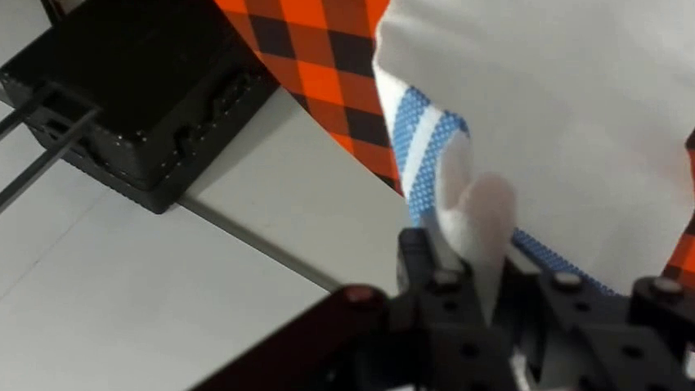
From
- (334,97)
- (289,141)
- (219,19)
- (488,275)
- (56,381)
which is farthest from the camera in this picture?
(289,141)

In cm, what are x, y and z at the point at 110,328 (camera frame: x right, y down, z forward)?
(-50.2, 28.1, 127.3)

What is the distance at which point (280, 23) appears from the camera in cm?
49.6

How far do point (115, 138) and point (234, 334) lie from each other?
1.587 ft

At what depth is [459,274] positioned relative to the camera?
0.130m

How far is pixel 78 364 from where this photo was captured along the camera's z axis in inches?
48.46

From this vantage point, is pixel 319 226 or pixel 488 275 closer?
pixel 488 275

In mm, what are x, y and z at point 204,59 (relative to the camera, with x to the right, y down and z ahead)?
(-310, -296, 1296)

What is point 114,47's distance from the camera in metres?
1.292

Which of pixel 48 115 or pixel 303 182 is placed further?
pixel 303 182

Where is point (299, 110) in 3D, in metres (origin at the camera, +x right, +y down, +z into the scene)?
(-0.125, -0.220, 1.554)

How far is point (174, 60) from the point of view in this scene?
4.217 feet

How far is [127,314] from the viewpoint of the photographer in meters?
1.292

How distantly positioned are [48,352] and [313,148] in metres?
0.745

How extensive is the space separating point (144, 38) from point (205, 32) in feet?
0.436

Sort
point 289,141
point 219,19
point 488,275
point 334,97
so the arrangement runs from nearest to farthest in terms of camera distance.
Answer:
point 488,275, point 334,97, point 219,19, point 289,141

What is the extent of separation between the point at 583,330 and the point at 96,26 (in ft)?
4.640

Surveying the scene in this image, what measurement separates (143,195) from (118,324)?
28.0cm

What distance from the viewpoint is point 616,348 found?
0.100 meters

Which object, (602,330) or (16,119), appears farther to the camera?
(16,119)

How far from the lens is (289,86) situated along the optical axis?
1.826 ft

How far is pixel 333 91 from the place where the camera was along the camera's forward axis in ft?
1.724

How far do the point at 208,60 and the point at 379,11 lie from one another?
937mm
